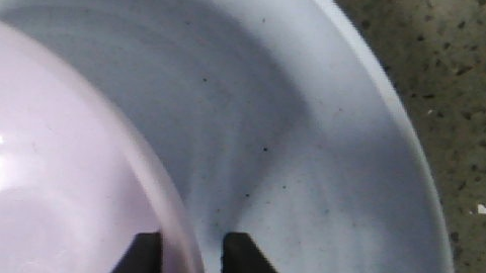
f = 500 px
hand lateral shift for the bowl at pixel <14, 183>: left: 5.2 cm
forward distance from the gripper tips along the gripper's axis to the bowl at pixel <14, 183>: 3.2 cm
